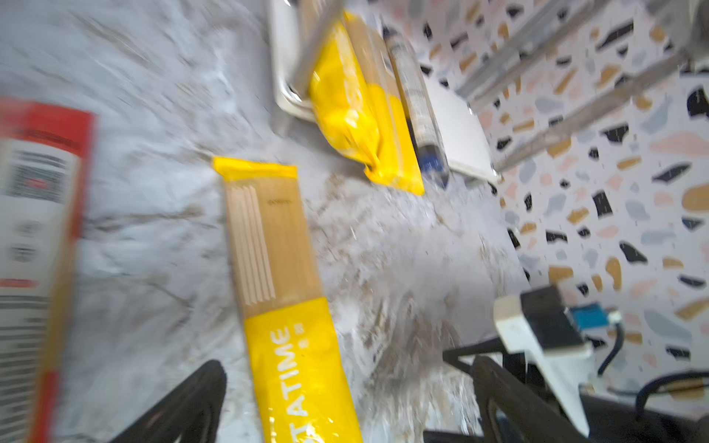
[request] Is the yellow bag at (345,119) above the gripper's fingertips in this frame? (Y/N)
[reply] Y.
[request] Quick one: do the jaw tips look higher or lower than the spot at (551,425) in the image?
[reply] Higher.
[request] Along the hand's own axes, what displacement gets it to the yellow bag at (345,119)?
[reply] 1 mm left, 72 mm up, 201 mm forward.
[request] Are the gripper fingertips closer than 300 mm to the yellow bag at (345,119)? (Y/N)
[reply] Y.
